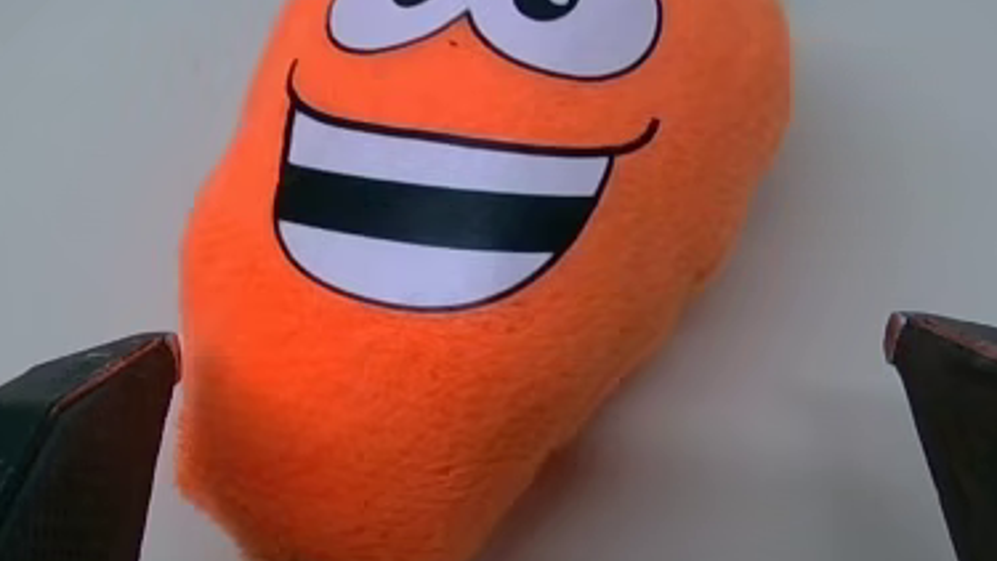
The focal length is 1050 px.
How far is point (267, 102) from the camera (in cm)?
11.9
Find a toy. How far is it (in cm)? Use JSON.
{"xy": [511, 128], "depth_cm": 10.7}
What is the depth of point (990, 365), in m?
0.09
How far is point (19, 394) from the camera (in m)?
0.08
